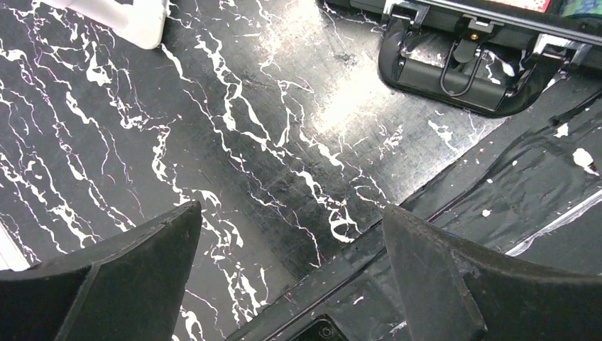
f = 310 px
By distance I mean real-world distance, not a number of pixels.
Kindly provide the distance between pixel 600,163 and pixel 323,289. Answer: 280 millimetres.
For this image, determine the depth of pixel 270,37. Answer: 328 millimetres.
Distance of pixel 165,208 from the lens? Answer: 366 millimetres.
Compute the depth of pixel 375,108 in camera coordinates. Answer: 306 millimetres.
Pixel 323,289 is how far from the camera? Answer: 333 millimetres.
